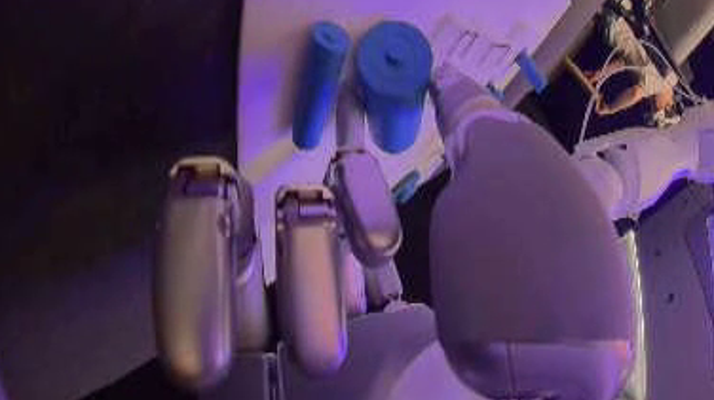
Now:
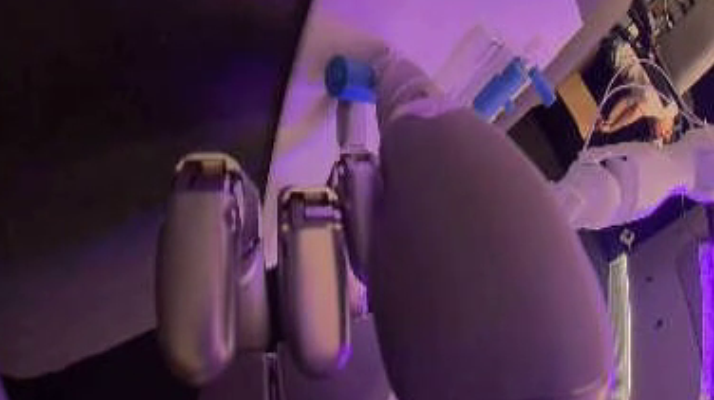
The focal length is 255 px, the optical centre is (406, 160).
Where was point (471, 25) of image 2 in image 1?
[441, 15]
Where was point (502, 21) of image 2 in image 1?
[477, 8]
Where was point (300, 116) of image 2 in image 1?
[260, 132]
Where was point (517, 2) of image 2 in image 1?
out of view
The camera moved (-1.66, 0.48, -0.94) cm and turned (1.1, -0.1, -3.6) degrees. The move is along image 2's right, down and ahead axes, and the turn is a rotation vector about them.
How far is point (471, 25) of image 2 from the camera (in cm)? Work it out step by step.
In image 1: (441, 15)
Lens distortion: too large to triangulate
Depth ≈ 14.9 cm
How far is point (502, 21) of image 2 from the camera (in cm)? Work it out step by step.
In image 1: (477, 8)
Lens distortion: too large to triangulate
Depth ≈ 16.6 cm
